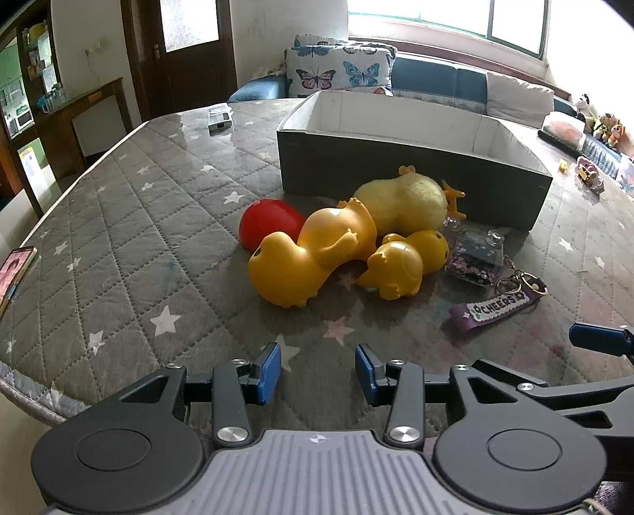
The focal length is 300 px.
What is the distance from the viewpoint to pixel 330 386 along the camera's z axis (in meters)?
0.17

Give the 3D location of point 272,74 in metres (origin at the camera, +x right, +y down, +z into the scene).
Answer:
(-0.281, -1.204, 1.413)

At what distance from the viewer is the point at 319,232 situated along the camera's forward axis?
191mm

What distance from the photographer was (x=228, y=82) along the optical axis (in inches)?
66.90

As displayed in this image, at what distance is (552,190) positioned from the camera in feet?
1.11

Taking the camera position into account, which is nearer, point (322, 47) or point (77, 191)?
point (77, 191)

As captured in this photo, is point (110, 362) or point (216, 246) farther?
point (216, 246)

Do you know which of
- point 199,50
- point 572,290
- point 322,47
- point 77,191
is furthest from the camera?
point 199,50

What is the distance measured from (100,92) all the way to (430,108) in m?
2.30

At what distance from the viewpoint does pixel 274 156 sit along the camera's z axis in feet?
1.21

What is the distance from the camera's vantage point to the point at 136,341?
0.604 ft

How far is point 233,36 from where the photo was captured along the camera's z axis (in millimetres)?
1424

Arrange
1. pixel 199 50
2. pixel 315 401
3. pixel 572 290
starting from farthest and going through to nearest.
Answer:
pixel 199 50
pixel 572 290
pixel 315 401

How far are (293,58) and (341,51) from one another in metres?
0.28

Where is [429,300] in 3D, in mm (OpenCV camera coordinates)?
(81, 16, 207)

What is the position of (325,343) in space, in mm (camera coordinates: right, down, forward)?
(4, 41, 186)

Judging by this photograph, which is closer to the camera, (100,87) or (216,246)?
(216,246)

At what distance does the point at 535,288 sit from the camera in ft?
0.66

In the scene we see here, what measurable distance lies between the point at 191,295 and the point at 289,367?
0.320ft

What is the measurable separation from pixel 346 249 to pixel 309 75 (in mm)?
1641

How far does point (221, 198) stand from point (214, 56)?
85.35 inches

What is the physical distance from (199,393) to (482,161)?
0.27 meters

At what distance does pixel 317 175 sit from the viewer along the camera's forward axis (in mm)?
274
